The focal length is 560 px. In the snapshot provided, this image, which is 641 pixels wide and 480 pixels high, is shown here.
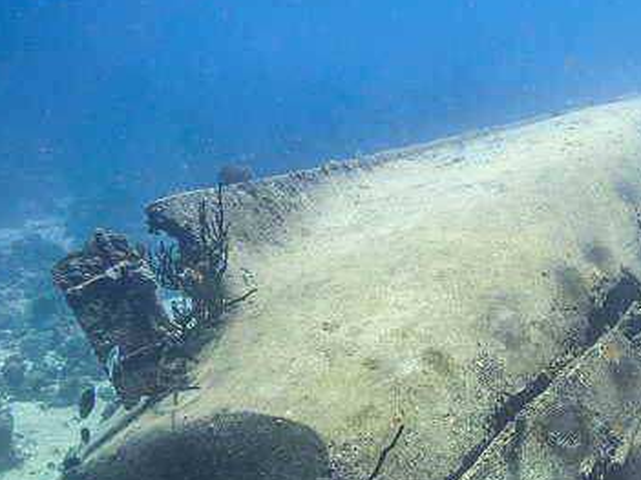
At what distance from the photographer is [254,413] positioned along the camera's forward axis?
451 centimetres

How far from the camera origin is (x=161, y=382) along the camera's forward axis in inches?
230

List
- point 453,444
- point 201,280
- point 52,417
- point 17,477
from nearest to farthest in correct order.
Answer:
point 453,444, point 201,280, point 17,477, point 52,417

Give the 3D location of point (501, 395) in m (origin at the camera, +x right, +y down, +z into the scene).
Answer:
(1.48, 1.28, 4.34)

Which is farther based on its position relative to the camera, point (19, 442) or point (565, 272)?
point (19, 442)

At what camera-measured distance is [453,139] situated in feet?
35.9

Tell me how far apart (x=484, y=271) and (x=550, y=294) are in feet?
2.32

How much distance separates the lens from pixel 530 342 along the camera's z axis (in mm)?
4747

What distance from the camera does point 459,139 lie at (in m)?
11.0

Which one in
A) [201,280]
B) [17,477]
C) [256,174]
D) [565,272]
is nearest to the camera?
[565,272]

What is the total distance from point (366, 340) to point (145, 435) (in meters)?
1.96

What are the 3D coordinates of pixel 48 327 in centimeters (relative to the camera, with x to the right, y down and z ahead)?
(-818, 301, 2070)

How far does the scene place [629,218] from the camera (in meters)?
6.48

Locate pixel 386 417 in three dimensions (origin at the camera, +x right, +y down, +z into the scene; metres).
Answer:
(0.50, 1.33, 4.11)

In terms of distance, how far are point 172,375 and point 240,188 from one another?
8.95 feet

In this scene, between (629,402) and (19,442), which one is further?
(19,442)

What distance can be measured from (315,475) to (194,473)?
1.09 m

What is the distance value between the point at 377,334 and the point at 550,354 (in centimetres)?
160

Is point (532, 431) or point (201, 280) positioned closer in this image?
point (532, 431)

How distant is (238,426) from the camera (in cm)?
451

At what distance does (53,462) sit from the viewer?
12.2 metres

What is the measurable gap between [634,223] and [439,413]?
413 centimetres

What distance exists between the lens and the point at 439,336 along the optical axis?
4657mm
